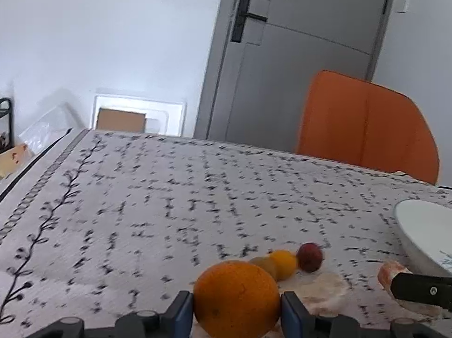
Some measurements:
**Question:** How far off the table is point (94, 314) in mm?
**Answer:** 0

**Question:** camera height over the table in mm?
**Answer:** 165

